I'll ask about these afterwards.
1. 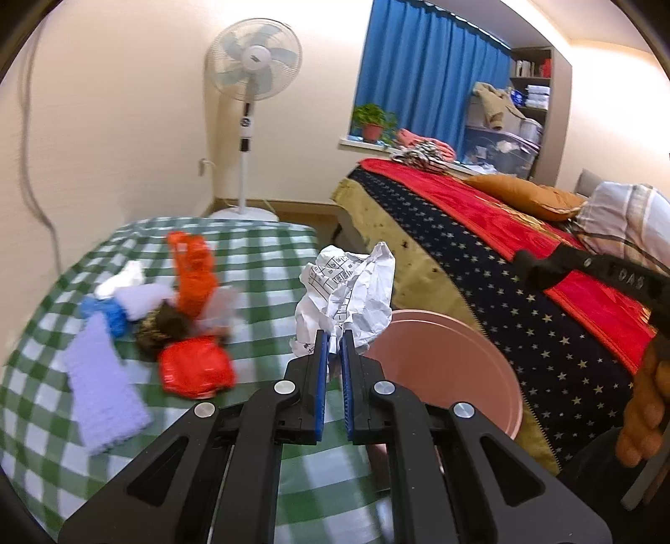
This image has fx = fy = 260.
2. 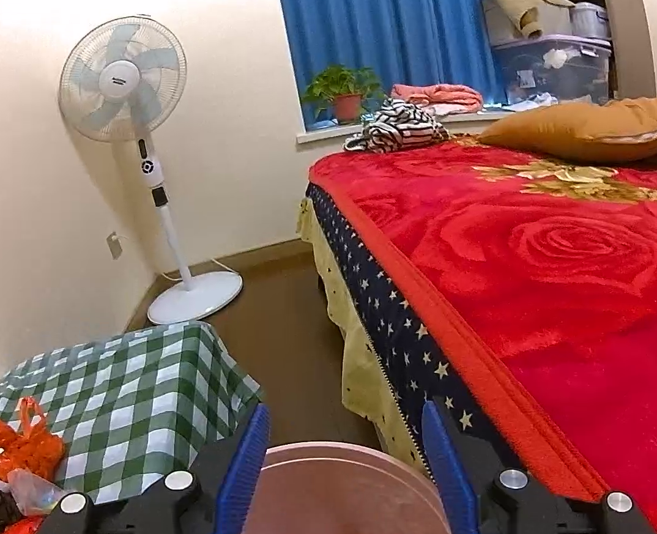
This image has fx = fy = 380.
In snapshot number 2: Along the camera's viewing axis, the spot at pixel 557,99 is 162.5 centimeters out.
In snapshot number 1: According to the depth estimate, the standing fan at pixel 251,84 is 91.8 centimeters from the camera.
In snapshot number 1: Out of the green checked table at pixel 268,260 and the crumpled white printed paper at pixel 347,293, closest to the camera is the crumpled white printed paper.
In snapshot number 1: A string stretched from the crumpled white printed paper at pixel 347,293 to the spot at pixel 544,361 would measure 29.5 centimeters.
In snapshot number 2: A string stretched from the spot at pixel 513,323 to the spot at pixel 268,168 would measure 140.2 centimeters.
